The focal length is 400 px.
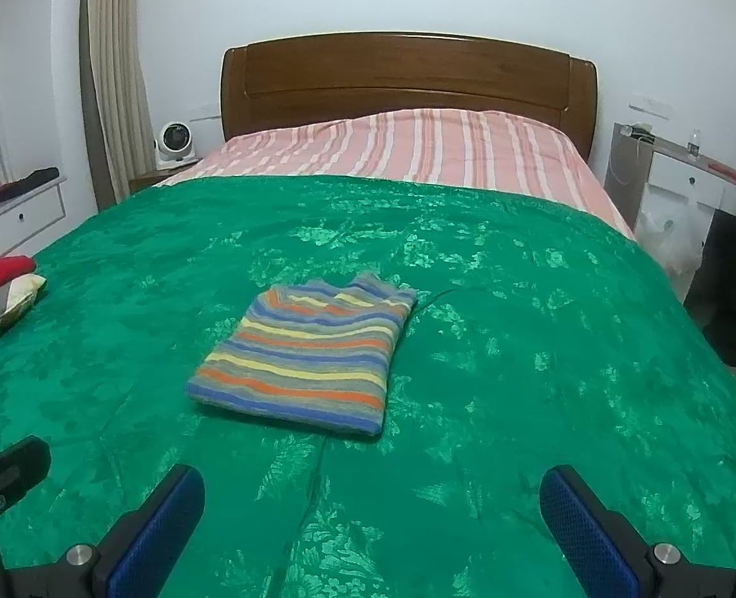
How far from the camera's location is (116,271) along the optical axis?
25.50 inches

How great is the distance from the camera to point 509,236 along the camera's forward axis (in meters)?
0.793

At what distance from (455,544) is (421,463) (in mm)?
82

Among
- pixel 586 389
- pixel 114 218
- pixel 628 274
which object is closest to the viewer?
pixel 586 389

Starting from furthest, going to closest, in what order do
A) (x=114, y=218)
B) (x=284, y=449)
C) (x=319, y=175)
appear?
(x=319, y=175), (x=114, y=218), (x=284, y=449)

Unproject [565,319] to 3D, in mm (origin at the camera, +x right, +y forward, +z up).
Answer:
(284, 521, -22)

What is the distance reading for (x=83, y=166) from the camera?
1.872 meters

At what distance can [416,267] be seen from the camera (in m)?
0.652

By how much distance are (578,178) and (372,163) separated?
2.596 feet

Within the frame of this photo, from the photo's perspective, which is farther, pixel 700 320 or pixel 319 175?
pixel 700 320

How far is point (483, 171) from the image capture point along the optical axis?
134.7 cm

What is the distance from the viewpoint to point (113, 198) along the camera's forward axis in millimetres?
2035

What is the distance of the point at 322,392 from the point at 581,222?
87.3cm

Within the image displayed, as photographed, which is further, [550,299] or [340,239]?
[340,239]

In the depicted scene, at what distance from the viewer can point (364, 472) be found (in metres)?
0.310

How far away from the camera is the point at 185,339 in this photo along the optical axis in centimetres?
46.9

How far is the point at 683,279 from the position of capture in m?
1.461

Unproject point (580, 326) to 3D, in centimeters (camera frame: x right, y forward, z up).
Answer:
(30.3, 50.7, -3.1)

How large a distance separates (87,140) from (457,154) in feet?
6.939

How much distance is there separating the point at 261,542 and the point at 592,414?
1.157ft

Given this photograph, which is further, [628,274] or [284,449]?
[628,274]

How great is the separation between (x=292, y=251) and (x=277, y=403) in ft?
1.257

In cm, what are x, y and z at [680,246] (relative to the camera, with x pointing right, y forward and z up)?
(140.1, 137.0, 29.4)
